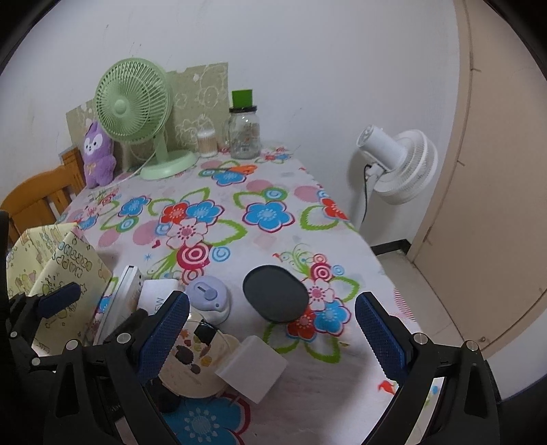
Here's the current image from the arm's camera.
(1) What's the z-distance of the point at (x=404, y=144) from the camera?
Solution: About 56.1 centimetres
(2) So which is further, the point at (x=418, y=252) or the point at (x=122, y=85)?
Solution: The point at (x=418, y=252)
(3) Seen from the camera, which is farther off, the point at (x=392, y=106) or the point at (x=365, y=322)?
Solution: The point at (x=392, y=106)
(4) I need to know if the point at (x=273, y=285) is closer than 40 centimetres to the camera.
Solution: Yes
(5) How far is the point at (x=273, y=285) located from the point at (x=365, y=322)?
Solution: About 12.9 centimetres
